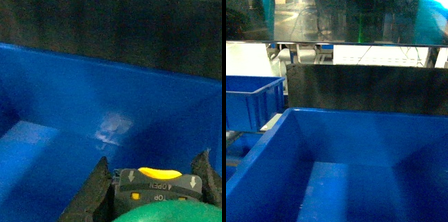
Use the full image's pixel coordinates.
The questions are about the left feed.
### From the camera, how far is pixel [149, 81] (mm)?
428

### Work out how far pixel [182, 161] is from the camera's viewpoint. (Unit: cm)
48.0

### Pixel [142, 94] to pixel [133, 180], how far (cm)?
36.6

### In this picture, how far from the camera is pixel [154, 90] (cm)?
43.4

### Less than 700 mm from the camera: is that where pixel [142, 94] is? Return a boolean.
True

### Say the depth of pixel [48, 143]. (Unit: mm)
534

